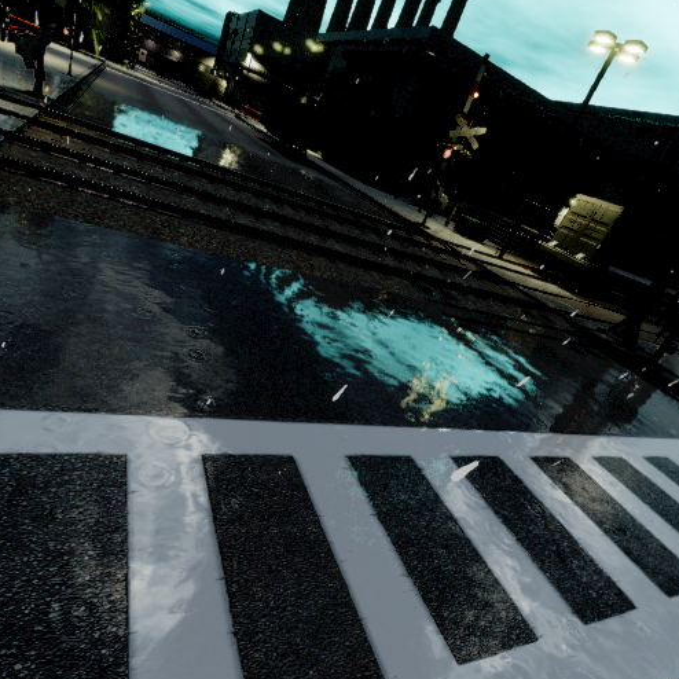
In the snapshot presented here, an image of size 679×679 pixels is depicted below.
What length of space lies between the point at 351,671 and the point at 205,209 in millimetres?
9407

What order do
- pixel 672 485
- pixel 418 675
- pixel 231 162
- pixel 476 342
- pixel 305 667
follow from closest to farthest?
pixel 305 667 < pixel 418 675 < pixel 672 485 < pixel 476 342 < pixel 231 162

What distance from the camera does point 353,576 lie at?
316cm

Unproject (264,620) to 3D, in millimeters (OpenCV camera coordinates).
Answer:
(-453, 1688, 2643)

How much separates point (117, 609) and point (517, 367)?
316 inches

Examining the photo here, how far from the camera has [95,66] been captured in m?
36.9

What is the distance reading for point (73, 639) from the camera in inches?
86.1

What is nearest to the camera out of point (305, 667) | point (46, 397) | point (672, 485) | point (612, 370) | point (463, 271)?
point (305, 667)

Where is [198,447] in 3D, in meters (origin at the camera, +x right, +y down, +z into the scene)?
(-1.18, 0.90, 3.66)

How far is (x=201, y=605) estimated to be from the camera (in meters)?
2.57

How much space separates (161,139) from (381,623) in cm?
1898

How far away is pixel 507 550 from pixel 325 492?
1763mm

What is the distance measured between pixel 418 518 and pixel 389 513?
29cm

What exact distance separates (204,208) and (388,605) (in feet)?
30.1

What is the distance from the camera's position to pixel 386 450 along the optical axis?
15.3 ft

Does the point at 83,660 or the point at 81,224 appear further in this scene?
the point at 81,224

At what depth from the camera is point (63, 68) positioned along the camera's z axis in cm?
2562

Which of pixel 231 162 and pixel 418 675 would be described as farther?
pixel 231 162

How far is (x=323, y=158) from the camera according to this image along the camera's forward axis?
137 ft

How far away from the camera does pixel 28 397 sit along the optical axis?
3.41 m

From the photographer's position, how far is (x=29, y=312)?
4.36 meters

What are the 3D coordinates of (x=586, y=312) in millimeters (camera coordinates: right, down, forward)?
(9260, -1020, 16848)

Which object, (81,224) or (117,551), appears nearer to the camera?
(117,551)
